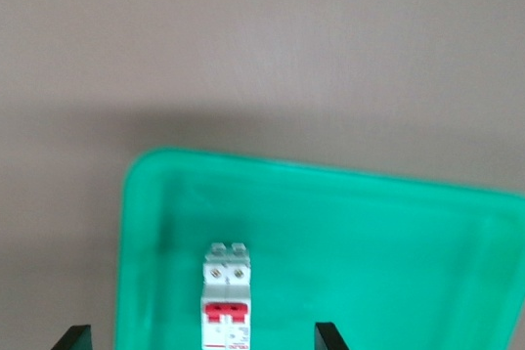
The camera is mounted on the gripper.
Operator: Which is the shorter reach from the fingertips, the breaker or the green tray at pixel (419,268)? Answer in JSON.
Robot: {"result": "breaker"}
